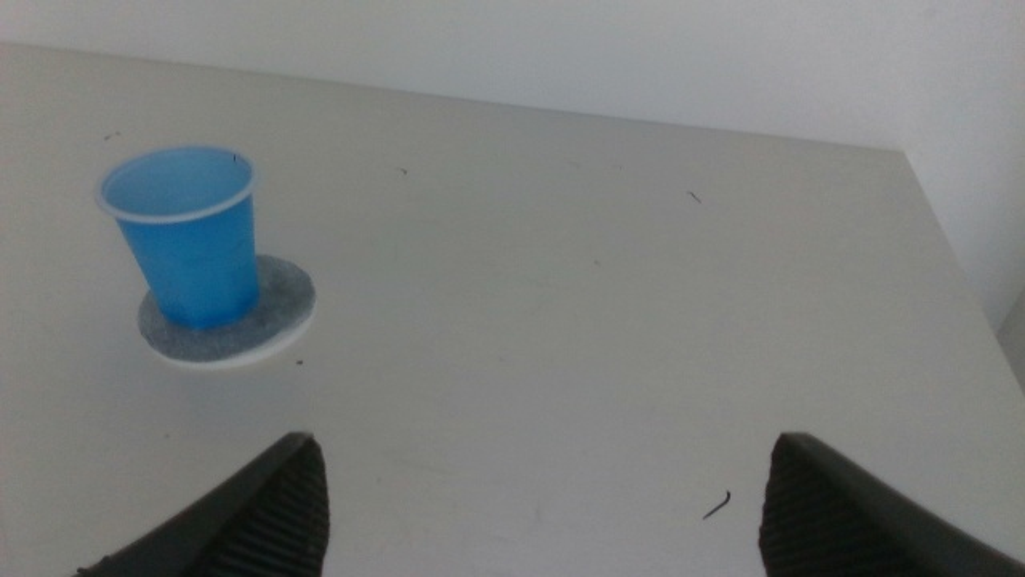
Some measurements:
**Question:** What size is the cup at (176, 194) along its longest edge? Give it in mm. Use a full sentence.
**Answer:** The longest side of the cup at (176, 194) is approximately 92 millimetres.

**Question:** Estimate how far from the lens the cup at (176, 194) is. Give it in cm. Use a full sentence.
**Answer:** The estimated depth of the cup at (176, 194) from the camera is 37.9 centimetres.

